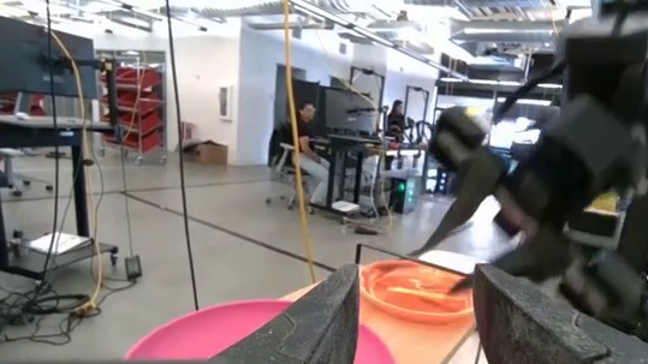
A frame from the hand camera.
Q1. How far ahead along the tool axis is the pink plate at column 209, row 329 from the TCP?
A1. approximately 7.2 inches

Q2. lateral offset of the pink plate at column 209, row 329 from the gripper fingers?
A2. 6.3 inches left

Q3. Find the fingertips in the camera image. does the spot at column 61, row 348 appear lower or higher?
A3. lower

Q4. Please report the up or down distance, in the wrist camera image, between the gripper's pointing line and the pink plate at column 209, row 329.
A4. 5.8 inches down

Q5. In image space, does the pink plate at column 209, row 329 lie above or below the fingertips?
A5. below

